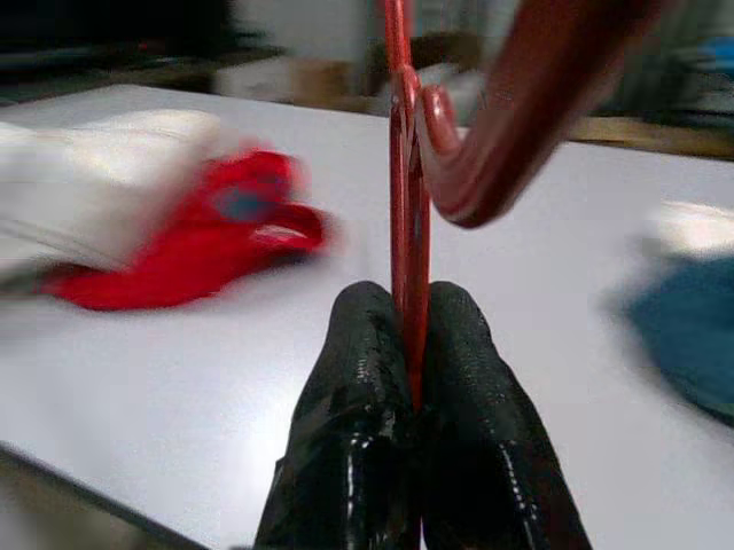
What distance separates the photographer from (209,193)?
37.2 cm

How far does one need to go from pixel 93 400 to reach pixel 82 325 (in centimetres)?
7.6

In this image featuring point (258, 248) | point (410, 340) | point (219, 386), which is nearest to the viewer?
point (410, 340)

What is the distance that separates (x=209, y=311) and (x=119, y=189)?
111 millimetres

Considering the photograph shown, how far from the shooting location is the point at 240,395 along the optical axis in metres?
0.261

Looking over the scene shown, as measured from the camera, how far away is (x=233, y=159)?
41.1cm

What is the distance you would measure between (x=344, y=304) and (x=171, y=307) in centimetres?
28.4

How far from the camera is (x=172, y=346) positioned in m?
0.296

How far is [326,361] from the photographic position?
0.222ft

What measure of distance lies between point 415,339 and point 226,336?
253mm

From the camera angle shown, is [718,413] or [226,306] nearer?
[718,413]

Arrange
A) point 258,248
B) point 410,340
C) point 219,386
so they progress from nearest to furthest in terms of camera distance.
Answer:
point 410,340 → point 219,386 → point 258,248

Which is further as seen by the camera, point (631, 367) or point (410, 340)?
point (631, 367)

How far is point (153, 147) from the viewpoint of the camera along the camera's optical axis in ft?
1.270

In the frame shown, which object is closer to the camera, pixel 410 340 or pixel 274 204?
pixel 410 340

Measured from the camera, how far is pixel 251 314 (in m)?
0.328

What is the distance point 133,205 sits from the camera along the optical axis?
0.344m

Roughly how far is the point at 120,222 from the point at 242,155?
0.129 m

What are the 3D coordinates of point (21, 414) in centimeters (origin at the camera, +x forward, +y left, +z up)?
(24.6, 18.1, -7.6)

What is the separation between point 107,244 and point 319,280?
153 mm

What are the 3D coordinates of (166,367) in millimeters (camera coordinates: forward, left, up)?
(279, 119, -59)

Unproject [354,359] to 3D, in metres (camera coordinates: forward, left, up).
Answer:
(0.065, 0.001, -0.012)

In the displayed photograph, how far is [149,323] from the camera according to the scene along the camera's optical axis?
315 millimetres
